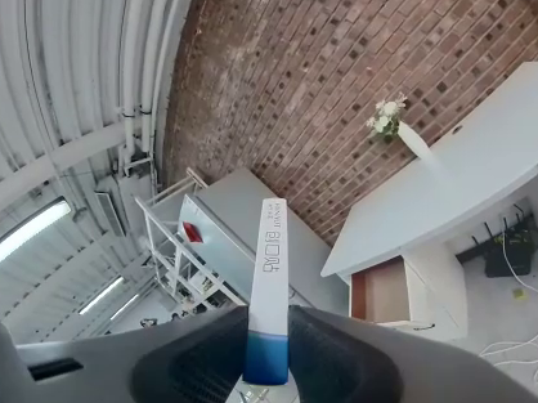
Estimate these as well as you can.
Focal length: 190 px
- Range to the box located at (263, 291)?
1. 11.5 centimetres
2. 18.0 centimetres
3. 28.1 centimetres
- 1.
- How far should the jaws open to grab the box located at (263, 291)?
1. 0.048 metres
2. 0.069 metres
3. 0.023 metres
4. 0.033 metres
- 3.
